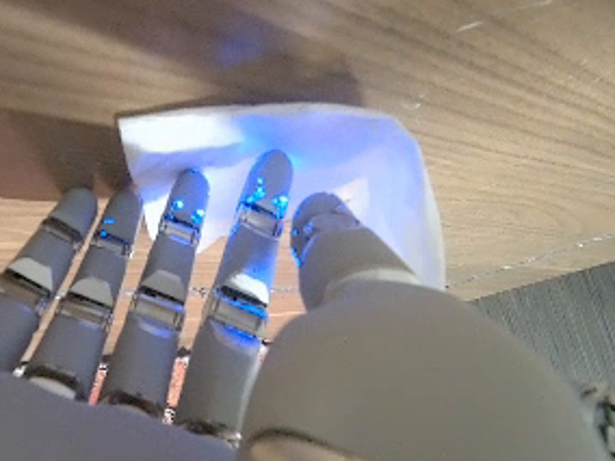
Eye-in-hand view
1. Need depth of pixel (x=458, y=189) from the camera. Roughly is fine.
9 in
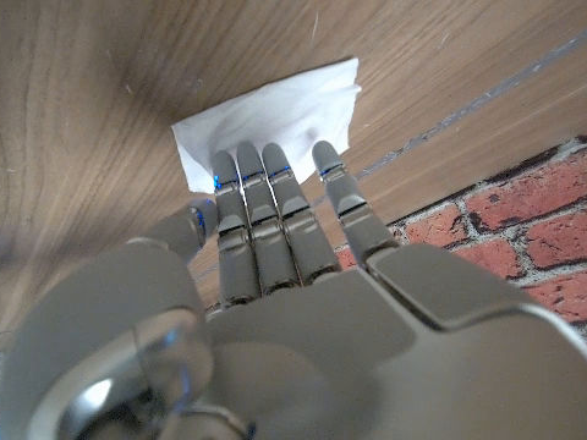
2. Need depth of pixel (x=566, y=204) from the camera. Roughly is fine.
17 in
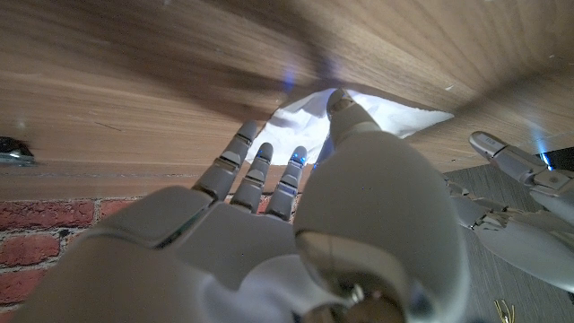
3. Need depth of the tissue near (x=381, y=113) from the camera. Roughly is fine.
8 in
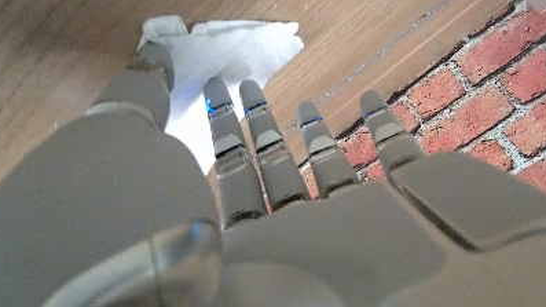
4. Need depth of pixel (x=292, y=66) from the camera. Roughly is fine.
9 in
